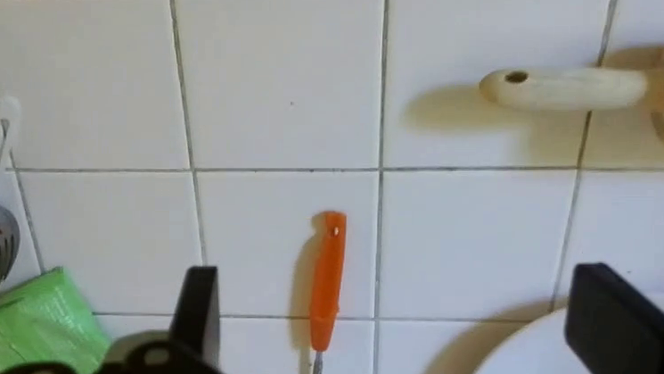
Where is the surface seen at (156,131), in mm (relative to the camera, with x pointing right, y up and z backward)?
(-103, 32, -376)

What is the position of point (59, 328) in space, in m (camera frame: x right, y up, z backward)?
(-0.181, -0.094, -0.418)

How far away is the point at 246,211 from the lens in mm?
399

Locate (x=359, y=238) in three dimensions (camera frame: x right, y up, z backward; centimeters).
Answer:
(1.6, -3.2, -40.7)

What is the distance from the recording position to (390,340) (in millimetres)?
443

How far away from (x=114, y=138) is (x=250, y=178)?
8.3 centimetres

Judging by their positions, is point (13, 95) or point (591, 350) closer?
point (591, 350)

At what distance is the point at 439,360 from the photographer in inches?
17.73

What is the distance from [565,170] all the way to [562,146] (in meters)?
0.01

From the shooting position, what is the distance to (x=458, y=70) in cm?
35.8

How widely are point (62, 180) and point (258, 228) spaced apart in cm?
12.5

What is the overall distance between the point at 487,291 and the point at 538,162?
0.300 ft

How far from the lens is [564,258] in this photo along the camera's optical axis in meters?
0.41

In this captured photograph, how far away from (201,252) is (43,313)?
11.4cm

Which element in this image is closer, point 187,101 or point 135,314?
point 187,101

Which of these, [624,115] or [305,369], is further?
[305,369]

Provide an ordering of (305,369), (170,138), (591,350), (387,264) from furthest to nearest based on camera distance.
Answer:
(305,369) → (387,264) → (170,138) → (591,350)

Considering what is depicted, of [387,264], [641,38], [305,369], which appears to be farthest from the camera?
[305,369]

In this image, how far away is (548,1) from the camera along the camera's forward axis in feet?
1.12

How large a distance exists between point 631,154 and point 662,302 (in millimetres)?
93

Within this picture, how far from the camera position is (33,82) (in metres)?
0.36

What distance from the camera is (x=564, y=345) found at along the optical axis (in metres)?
0.42

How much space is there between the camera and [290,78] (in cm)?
36.1
